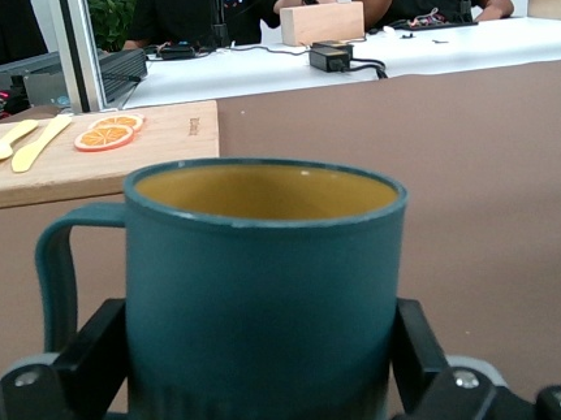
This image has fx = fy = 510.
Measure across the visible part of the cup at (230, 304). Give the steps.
Physical size: about 9.5 cm
Opposite edges: (44, 304), (395, 304)
Size in pixels = 395 - 44 = 351 px
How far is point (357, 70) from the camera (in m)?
0.874
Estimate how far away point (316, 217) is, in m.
0.148
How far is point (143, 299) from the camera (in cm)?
10.9
